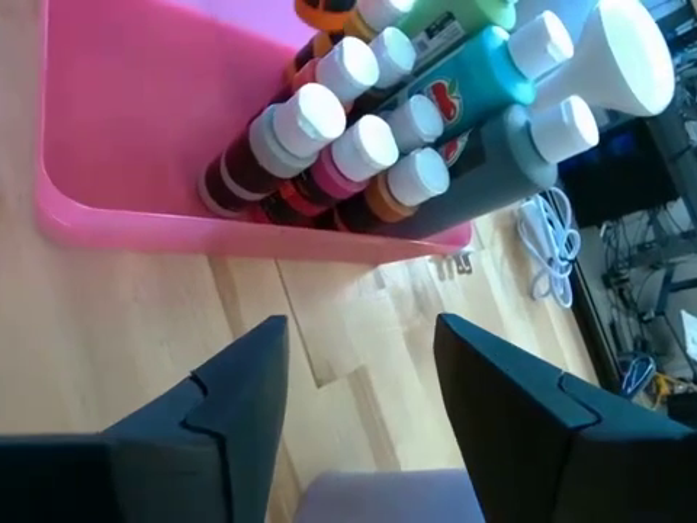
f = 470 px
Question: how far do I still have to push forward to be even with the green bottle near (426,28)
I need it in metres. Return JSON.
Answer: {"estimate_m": 0.220}

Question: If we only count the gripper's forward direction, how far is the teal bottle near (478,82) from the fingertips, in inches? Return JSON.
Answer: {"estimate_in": 7.0}

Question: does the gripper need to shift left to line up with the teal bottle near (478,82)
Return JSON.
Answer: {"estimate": false}

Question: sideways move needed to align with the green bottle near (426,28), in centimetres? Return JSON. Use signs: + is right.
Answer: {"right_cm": 4.8}

